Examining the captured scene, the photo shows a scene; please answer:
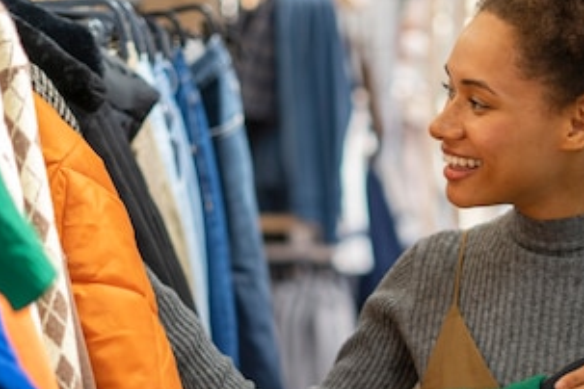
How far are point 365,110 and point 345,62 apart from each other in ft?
3.16

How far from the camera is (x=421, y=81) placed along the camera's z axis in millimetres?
9338

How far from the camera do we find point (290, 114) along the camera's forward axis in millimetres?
4280

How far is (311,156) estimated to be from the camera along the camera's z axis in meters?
4.28

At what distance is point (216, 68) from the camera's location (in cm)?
283

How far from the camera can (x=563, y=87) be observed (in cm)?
181

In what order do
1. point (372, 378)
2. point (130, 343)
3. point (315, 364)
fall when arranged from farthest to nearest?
point (315, 364)
point (372, 378)
point (130, 343)

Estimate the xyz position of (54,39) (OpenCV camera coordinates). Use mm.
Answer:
(-270, -176, 1790)

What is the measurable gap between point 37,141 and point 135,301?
0.23 m

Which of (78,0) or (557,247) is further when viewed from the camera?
(78,0)

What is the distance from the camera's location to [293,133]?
14.0ft

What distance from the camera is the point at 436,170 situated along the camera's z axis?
7730mm

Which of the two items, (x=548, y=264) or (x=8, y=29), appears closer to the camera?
(x=8, y=29)

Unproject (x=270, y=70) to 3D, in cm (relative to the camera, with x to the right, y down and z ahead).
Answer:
(-6, -35, 435)

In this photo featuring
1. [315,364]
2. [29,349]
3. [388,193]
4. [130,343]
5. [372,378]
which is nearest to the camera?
[29,349]

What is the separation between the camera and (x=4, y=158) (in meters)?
1.38

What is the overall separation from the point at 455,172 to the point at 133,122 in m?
0.42

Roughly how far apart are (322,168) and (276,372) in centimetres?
168

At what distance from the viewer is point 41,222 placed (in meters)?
1.45

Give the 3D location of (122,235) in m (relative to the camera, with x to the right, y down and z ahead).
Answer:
(-0.18, 0.04, 1.63)

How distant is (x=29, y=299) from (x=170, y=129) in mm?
1297

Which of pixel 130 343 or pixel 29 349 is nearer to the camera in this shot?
pixel 29 349

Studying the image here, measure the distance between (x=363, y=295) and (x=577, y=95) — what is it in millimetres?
3403
